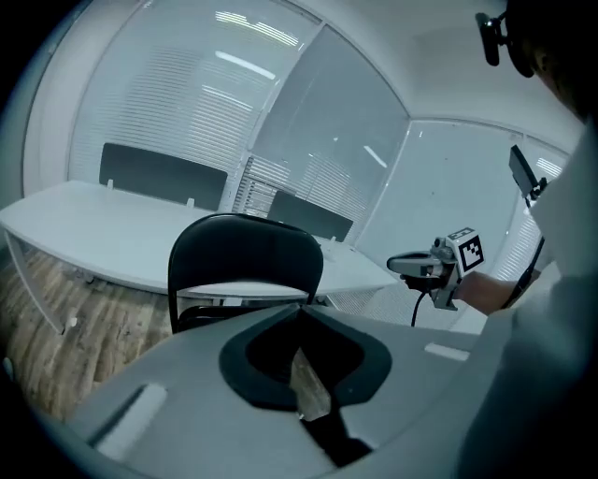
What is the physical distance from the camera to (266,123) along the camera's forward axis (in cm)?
66.7

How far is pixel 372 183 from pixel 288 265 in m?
1.249

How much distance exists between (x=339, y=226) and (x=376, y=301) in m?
0.747

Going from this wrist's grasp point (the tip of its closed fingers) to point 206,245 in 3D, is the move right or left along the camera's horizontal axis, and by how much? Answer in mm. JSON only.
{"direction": "left", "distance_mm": 207}

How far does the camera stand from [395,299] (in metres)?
0.983

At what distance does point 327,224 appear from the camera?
1.135 m

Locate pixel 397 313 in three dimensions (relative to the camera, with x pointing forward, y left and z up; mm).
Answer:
(936, -830, -637)

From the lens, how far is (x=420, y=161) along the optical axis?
961mm

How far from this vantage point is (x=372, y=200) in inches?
51.59

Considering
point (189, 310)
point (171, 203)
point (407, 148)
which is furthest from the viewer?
point (407, 148)

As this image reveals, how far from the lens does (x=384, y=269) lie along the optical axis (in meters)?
1.138

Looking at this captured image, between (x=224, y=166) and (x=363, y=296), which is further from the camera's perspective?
(x=363, y=296)

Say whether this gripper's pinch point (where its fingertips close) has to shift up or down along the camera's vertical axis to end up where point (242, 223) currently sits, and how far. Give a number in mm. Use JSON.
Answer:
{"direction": "up", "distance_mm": 85}

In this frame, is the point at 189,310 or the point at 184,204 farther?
the point at 184,204

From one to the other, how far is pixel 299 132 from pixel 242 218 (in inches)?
30.68

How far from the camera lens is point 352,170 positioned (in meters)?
1.052

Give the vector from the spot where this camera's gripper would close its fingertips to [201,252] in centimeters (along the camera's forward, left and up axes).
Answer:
(16.4, 21.9, 2.0)

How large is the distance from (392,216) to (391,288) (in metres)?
0.653

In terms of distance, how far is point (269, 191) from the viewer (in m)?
0.856

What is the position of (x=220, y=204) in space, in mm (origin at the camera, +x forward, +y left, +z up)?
(760, 450, 193)

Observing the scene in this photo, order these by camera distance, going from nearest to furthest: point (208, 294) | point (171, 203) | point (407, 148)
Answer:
1. point (208, 294)
2. point (171, 203)
3. point (407, 148)

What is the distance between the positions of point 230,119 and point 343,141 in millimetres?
778

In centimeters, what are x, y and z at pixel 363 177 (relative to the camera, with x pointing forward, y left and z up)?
(113.4, -59.5, 53.5)

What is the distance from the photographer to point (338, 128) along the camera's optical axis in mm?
843

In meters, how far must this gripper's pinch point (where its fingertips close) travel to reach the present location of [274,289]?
0.347

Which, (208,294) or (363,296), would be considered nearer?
(208,294)

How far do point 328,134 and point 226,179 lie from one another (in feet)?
2.413
